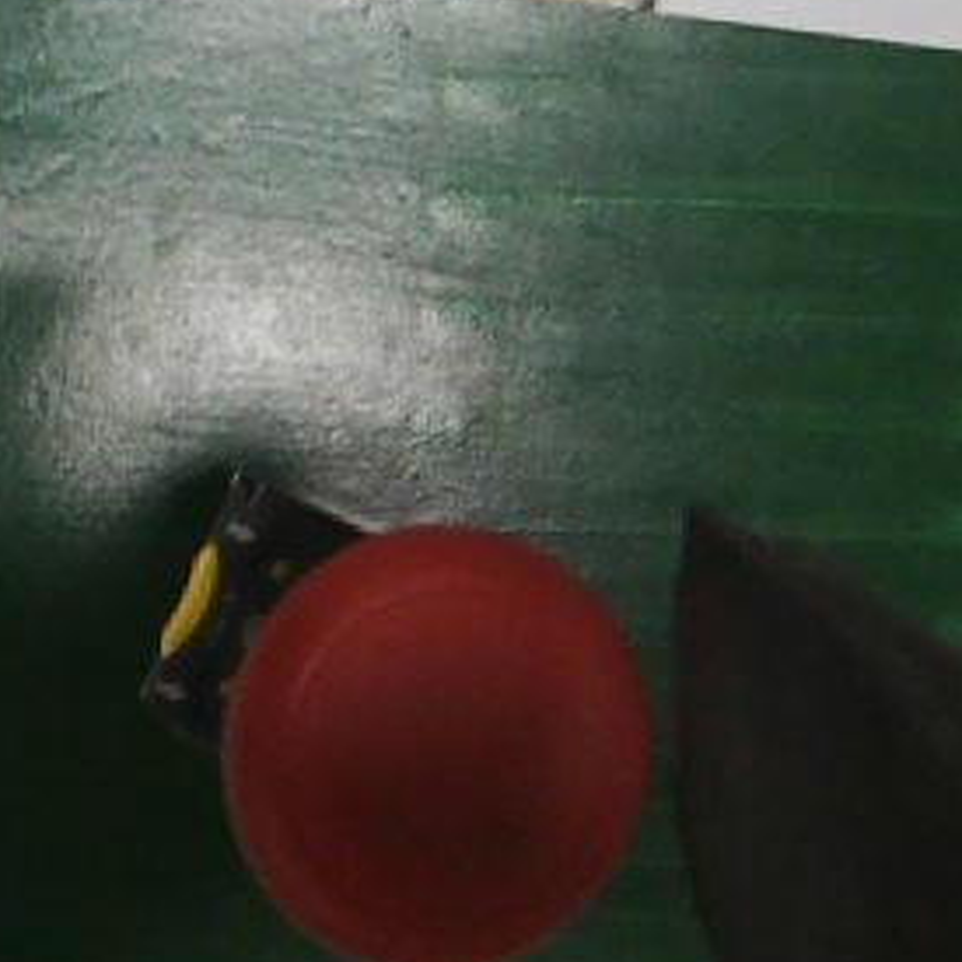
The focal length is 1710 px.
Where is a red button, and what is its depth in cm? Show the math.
Pixel: (439, 725)
Edge pixels: (225, 750), (648, 750)
Size in the image = 648 - 225 = 423 px
Physical size ≈ 3.9 cm
Depth = focal length · physical size / size in the image = 1710 · 3.9 / 423 = 15.8 cm
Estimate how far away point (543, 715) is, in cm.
15.6
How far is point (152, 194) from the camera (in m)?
0.22
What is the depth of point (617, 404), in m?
0.23
